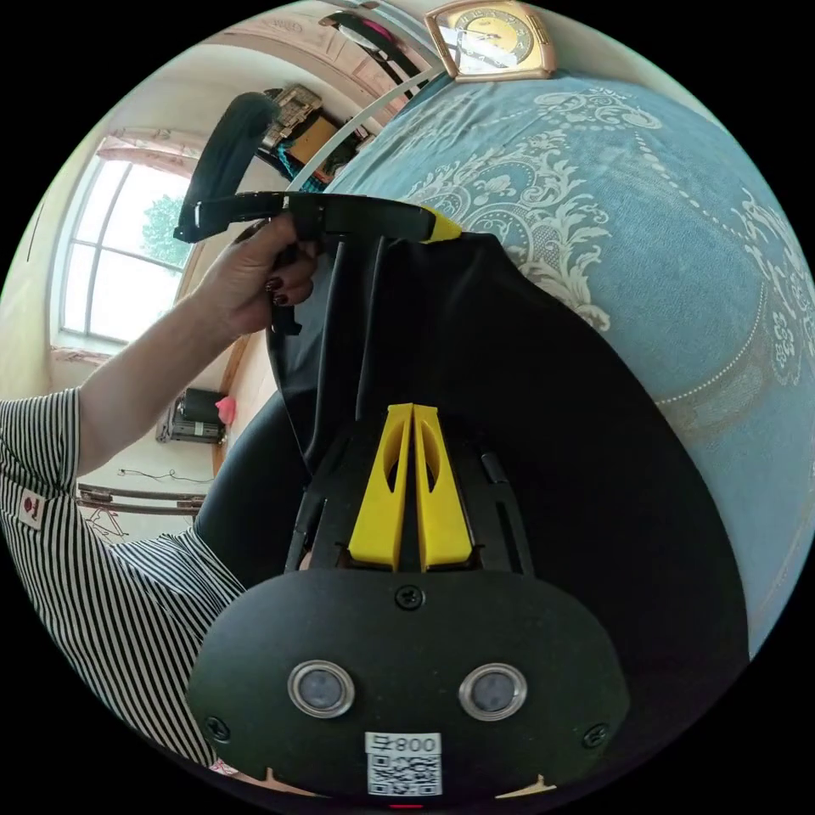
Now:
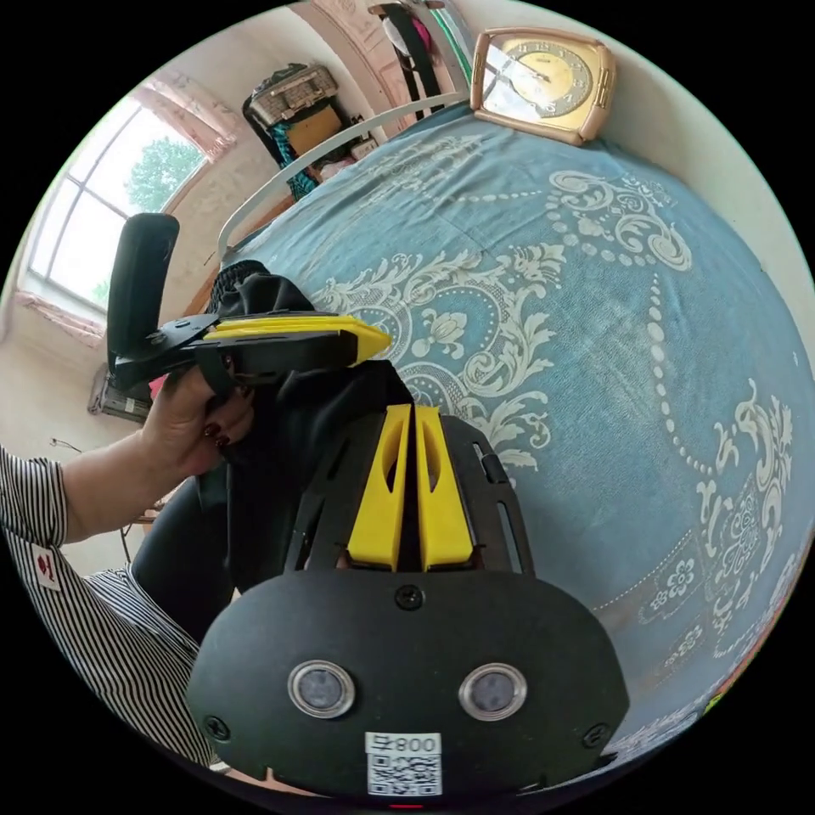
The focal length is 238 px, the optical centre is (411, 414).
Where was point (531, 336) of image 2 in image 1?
[562, 171]
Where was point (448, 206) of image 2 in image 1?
[465, 134]
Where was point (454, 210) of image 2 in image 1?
[471, 134]
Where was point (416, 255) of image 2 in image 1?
[454, 162]
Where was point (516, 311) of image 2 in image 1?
[544, 163]
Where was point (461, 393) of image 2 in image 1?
[525, 210]
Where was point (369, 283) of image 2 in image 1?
[423, 188]
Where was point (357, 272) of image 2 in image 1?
[410, 187]
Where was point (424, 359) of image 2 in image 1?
[487, 204]
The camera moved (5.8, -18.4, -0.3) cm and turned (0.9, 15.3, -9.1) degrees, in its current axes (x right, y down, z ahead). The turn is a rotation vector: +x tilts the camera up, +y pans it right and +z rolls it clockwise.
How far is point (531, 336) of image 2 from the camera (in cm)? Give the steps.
Match in image 1: (562, 171)
Lens distortion: too large to triangulate
Depth ≈ 21.2 cm
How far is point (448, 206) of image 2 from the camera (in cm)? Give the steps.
Match in image 1: (465, 134)
Lens distortion: too large to triangulate
Depth ≈ 28.9 cm
